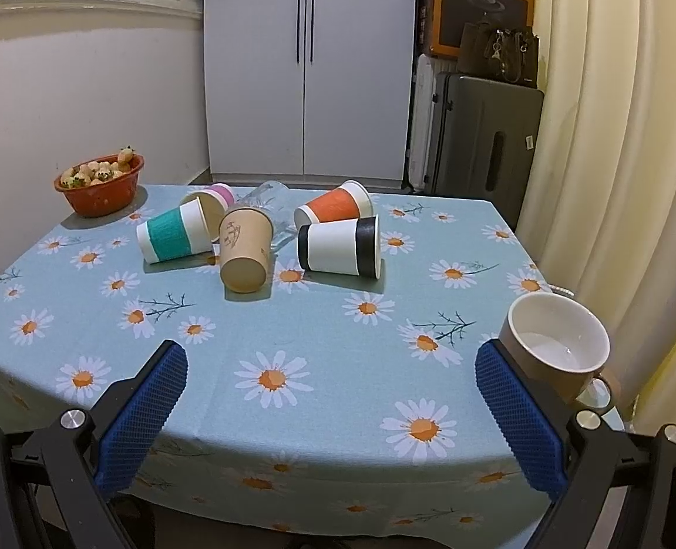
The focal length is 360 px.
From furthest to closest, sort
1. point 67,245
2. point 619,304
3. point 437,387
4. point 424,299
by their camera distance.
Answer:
point 619,304
point 67,245
point 424,299
point 437,387

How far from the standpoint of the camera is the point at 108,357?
29.7 cm

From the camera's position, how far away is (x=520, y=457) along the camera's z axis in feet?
0.258

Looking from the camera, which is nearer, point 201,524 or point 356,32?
point 201,524

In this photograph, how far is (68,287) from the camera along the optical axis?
377mm

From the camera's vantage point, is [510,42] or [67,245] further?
[510,42]

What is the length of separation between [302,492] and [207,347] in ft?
0.534

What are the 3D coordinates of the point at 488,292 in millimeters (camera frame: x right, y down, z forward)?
(182, 24, 412)

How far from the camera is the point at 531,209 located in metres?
1.196

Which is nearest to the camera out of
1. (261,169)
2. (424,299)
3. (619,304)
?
(424,299)

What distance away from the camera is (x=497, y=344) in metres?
0.105

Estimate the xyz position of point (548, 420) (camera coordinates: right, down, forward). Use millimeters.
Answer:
(51, 36, 71)

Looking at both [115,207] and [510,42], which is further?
[510,42]

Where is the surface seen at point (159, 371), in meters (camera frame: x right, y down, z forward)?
(-0.051, 0.029, 0.092)

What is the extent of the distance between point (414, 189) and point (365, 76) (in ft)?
1.940

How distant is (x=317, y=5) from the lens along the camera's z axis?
1.298m

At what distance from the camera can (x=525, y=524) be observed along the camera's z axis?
0.318 m

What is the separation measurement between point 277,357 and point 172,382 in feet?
0.738

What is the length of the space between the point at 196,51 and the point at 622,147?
179.1 centimetres

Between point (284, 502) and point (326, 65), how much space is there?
166.1 cm

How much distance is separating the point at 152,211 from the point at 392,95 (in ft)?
4.407

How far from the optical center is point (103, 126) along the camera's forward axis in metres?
0.903

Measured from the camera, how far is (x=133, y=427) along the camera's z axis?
7.5 centimetres
